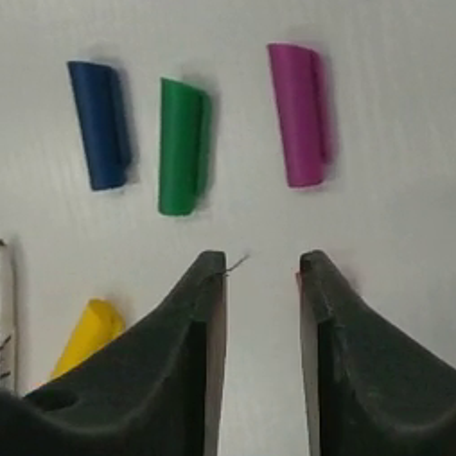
Q1. Along the image's horizontal, which way should someone push the magenta cap at (297, 65) to move it toward the green cap at (185, 105), right or left?
A1. left

Q2. Measuring horizontal pixel position from the image's left edge, is the blue cap at (97, 90) nearer to that edge than the magenta cap at (297, 65)?
A2. yes

Q3. In a vertically flipped version of this photo, is the blue cap at (97, 90) on the right or left?
A3. left

